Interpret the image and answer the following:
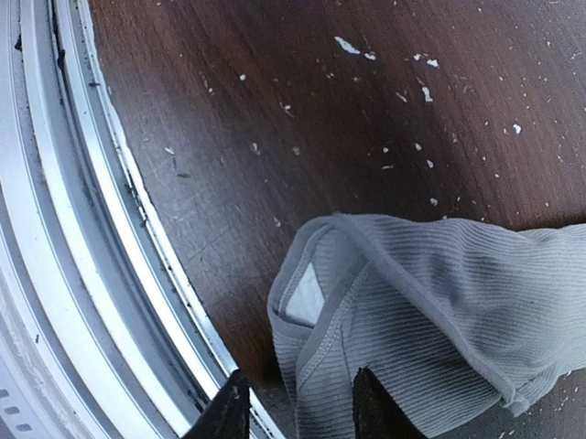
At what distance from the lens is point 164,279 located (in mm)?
127

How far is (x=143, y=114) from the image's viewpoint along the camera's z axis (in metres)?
0.10

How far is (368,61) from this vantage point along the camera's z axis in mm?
109

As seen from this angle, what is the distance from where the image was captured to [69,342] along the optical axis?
10.3 centimetres

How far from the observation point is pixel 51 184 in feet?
0.34

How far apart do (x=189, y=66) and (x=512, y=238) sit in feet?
0.46

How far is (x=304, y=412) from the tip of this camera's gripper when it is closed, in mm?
12

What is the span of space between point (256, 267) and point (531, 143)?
0.14 meters

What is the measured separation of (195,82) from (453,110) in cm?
10.3

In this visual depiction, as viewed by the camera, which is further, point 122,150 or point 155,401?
point 122,150

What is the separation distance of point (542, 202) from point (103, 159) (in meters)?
0.21

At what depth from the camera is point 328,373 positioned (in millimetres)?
95

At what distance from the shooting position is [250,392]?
11.0cm

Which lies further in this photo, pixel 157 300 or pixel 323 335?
pixel 157 300

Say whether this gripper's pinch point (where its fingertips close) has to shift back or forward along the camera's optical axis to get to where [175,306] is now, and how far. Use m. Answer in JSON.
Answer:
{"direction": "forward", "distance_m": 0.035}

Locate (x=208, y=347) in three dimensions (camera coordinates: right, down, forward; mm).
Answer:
(-40, 59, 129)

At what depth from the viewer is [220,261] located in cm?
10.8

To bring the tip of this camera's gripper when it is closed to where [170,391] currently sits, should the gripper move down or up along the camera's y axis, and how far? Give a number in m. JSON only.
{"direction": "down", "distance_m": 0.019}

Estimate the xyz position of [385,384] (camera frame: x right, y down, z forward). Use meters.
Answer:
(0.032, 0.060, 0.097)

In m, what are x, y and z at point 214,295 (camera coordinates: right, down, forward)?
(-0.030, 0.028, 0.108)

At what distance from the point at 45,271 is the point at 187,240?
0.07 metres

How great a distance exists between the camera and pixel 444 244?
0.311 ft

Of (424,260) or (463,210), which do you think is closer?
(424,260)

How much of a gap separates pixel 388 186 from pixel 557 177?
0.318ft

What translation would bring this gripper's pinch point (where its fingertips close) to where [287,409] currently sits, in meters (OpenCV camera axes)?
(-0.005, 0.024, 0.018)
